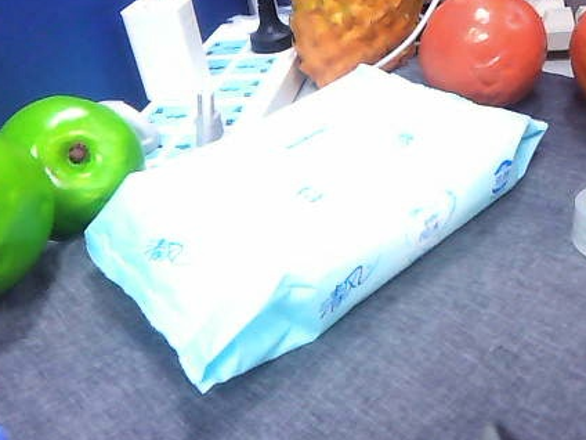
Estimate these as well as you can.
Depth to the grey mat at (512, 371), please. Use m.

0.238 m.

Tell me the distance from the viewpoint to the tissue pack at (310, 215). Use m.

0.268 m.

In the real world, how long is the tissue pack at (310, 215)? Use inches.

8.4 in.

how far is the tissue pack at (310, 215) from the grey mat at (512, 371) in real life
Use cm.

10.0 cm.

